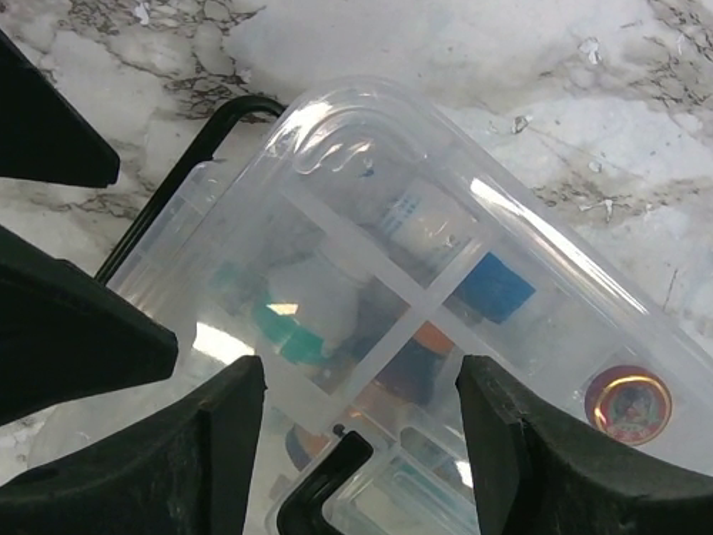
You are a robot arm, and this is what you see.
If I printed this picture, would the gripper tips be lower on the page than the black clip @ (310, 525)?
No.

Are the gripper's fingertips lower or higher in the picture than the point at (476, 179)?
Lower.

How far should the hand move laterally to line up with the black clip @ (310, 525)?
16 millimeters left.

